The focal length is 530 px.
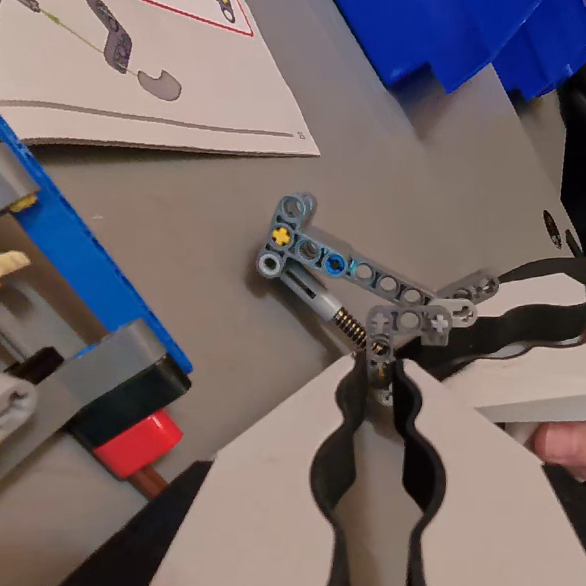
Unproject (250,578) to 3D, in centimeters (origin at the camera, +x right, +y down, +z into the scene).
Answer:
(-0.6, 4.0, 6.9)

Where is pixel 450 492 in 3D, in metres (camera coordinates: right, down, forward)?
(0.027, 0.034, 0.081)

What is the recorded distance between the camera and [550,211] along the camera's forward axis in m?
0.465

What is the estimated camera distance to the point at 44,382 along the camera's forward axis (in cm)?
10.1

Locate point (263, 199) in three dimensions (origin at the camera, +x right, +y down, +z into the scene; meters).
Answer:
(-0.007, -0.027, 0.187)

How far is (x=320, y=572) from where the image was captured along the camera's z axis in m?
0.068

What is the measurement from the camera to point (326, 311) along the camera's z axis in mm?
159

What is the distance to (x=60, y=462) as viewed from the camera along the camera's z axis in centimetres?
10.6

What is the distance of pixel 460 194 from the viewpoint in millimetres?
316

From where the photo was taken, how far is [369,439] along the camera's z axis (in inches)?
6.71

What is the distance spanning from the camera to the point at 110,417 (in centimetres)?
10.6

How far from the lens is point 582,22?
504 mm
